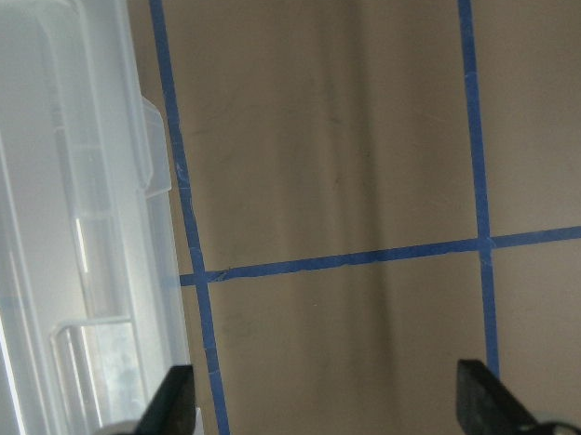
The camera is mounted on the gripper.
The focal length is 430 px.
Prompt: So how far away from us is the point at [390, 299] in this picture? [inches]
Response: 14.3 inches

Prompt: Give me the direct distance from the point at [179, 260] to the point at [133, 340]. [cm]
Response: 15.3 centimeters

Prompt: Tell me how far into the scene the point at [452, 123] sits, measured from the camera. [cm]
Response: 34.4 centimeters

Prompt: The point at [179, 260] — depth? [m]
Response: 0.363 meters

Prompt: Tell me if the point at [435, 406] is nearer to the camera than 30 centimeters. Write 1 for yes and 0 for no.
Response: 0

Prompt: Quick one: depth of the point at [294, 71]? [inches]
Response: 13.5 inches

